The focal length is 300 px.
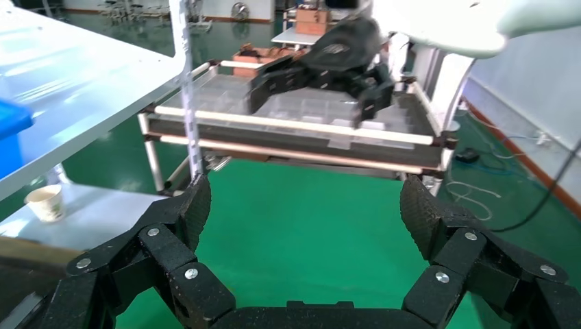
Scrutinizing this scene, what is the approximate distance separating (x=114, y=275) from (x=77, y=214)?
93.3cm

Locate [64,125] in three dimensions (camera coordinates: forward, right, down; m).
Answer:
(0.525, -0.402, -0.077)

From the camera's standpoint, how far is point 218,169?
2.759 feet

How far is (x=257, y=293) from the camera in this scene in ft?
1.74

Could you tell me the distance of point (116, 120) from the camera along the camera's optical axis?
1.861 ft

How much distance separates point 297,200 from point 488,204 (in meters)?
1.91

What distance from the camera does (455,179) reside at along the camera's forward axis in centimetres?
231.4

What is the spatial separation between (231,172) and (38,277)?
470 millimetres

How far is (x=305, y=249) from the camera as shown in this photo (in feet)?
2.03

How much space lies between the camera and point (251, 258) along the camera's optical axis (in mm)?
595

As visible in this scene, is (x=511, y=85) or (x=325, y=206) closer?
(x=325, y=206)

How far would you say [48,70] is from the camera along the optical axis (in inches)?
23.77

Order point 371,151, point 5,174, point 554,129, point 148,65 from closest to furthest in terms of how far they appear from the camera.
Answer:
point 5,174, point 148,65, point 371,151, point 554,129

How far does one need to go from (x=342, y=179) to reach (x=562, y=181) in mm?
2225

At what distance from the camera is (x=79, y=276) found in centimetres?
8.6

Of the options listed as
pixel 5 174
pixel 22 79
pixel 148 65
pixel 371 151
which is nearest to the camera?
pixel 5 174

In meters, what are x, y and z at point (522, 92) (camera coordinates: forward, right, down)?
(2.571, 2.013, -0.662)

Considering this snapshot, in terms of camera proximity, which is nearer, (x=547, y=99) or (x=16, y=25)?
(x=16, y=25)

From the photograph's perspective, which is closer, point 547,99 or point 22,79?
point 22,79

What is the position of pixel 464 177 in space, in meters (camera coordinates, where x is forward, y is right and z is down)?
(2.331, 1.366, 0.076)

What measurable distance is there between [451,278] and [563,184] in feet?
9.14

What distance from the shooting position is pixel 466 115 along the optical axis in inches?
132.75

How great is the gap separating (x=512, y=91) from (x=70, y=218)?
10.977ft
